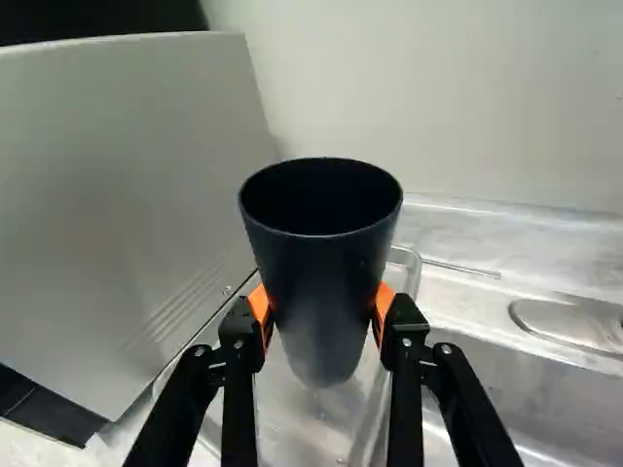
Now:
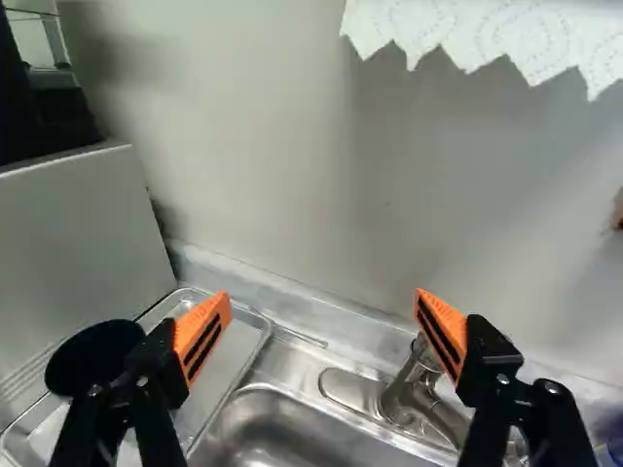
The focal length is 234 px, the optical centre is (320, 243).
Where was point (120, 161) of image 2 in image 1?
[234, 51]
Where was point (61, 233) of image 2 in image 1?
[190, 135]
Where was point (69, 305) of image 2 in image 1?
[206, 232]
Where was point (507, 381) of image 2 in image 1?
on the gripper
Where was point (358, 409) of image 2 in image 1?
[593, 345]
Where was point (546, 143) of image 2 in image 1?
out of view
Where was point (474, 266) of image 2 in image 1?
out of view
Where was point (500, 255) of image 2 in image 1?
out of view
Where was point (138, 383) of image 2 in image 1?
on the gripper
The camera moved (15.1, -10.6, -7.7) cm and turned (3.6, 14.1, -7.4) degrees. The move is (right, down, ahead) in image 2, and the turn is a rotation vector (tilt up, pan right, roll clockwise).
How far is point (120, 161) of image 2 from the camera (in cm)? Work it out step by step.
In image 1: (234, 51)
Lens distortion: small
Corrected for the turn = (234, 51) rotated by (-3.6, -14.1, 7.4) degrees = (196, 41)
Shift in y = 41 - 161 = -120 px
Pixels from centre = 41 - 243 = -202 px
Depth = (focal length * move down - pixels from centre * move ahead) / shift = (234 * (-10.6) - (-202) * (-7.7)) / (-120) = (-2480.4 - 1555.4) / (-120) = -4035.8 / (-120) = 33.6 cm
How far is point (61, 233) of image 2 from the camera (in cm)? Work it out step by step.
In image 1: (190, 135)
Lens distortion: small
Corrected for the turn = (190, 135) rotated by (-3.6, -14.1, 7.4) degrees = (125, 113)
Shift in y = 113 - 233 = -120 px
Pixels from centre = 113 - 243 = -130 px
Depth = (focal length * move down - pixels from centre * move ahead) / shift = (234 * (-10.6) - (-130) * (-7.7)) / (-120) = (-2480.4 - 1001) / (-120) = -3481.4 / (-120) = 29.0 cm
